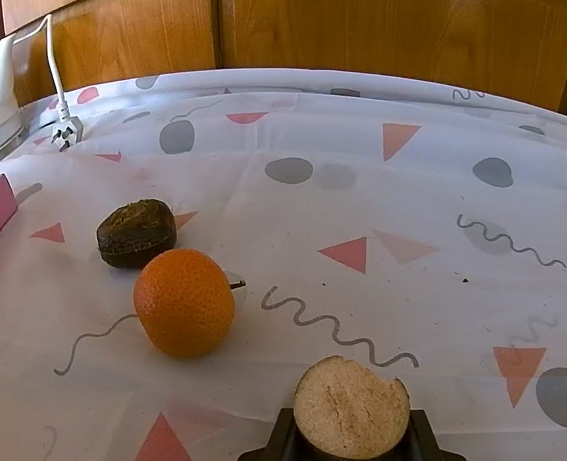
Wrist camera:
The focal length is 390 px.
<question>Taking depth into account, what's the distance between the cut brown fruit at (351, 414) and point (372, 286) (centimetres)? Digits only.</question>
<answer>7.8</answer>
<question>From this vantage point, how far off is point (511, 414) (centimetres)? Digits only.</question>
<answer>10.6</answer>
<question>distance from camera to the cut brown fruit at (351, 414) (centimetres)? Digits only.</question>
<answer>9.5</answer>
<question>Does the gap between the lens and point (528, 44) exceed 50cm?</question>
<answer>No</answer>
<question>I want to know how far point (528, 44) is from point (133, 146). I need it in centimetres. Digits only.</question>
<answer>38.8</answer>
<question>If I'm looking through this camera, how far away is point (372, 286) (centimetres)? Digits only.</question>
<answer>16.5</answer>
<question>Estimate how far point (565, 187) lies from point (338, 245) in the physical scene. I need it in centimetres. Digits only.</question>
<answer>18.3</answer>
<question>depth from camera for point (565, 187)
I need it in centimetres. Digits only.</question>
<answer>22.6</answer>
